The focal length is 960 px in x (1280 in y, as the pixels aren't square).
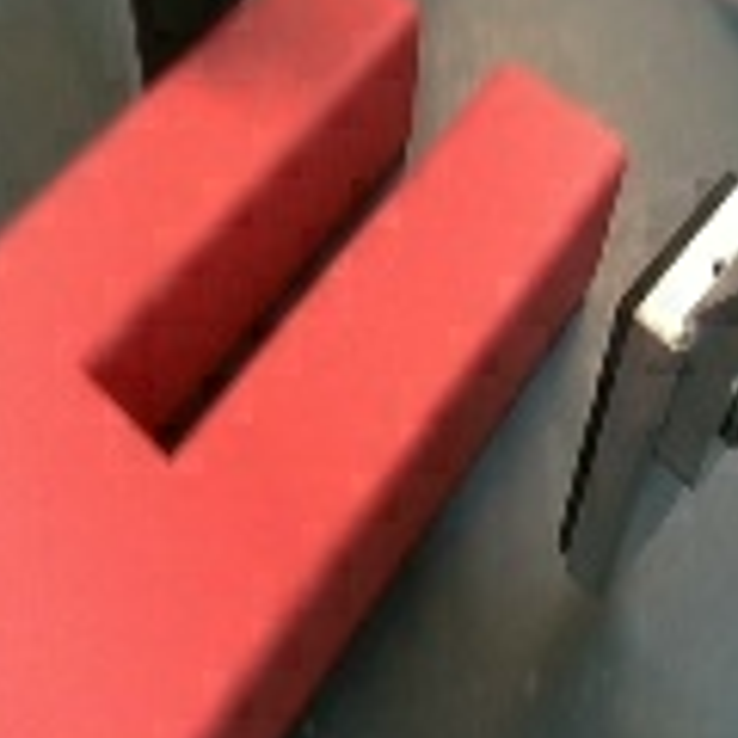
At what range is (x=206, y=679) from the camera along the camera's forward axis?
106 mm

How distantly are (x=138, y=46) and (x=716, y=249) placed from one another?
0.300 ft

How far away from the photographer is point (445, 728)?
130mm

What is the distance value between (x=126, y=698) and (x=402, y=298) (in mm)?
55

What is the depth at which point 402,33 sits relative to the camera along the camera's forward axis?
0.162 m

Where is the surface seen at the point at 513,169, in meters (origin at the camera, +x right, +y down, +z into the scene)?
(0.021, -0.022, 0.146)

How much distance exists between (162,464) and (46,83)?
91 mm

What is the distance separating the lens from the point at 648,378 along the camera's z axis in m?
0.109

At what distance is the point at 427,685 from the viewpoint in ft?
0.437

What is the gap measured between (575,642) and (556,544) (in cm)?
1.2

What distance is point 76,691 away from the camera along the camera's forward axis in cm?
10.5

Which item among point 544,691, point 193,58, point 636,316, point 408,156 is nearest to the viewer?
point 636,316

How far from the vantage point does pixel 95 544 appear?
114mm

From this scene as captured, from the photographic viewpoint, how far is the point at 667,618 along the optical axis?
0.139 meters

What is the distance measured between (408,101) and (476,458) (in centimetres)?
5.3

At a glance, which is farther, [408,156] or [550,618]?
[408,156]

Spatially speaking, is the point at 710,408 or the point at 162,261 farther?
the point at 162,261

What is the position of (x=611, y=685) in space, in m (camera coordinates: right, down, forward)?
(0.034, 0.034, 0.134)

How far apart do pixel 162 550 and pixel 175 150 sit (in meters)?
0.051

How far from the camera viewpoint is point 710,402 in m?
0.108

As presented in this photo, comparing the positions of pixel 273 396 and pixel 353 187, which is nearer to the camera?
pixel 273 396

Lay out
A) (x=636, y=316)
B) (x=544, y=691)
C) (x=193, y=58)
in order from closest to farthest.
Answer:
1. (x=636, y=316)
2. (x=544, y=691)
3. (x=193, y=58)

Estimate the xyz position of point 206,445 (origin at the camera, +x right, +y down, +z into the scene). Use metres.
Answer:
(-0.021, 0.007, 0.121)
